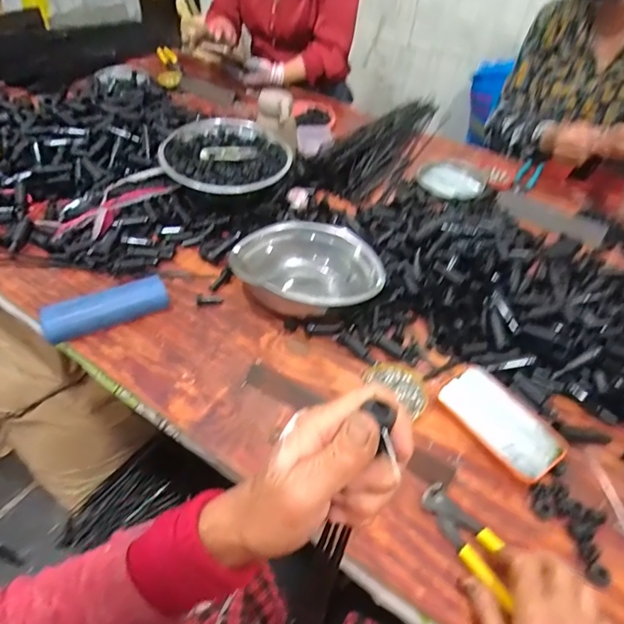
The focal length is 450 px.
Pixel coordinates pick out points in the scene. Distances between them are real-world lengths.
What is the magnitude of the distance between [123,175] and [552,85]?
1.06 meters

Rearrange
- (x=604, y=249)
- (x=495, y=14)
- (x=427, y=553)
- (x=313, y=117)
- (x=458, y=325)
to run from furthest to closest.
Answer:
(x=495, y=14) > (x=313, y=117) > (x=604, y=249) > (x=458, y=325) > (x=427, y=553)

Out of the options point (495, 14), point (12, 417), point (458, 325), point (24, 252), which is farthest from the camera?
point (495, 14)

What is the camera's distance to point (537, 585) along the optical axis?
381 millimetres

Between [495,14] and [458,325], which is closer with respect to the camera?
[458,325]

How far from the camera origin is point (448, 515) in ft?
1.53

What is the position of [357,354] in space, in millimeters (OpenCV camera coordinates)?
(61, 57, 608)

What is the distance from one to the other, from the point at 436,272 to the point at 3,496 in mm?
1244

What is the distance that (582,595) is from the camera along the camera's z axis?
382 millimetres

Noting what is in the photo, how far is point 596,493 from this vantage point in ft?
1.64

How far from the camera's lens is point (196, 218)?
75.8 cm

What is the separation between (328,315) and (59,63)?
3.588 feet

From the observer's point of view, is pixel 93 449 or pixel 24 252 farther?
pixel 93 449

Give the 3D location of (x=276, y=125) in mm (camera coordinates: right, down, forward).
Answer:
(-71, -374, 902)

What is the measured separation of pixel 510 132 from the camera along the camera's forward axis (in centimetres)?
115.6

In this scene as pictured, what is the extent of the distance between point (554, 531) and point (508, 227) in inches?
20.49

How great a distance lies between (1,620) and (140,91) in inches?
46.76

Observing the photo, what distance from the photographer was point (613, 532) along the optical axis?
0.48 m

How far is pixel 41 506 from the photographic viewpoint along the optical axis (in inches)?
45.92

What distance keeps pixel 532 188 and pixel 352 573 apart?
33.18 inches

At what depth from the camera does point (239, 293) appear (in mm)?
686

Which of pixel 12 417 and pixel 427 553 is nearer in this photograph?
pixel 427 553

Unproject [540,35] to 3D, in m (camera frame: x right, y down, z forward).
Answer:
(0.576, -0.697, 1.130)
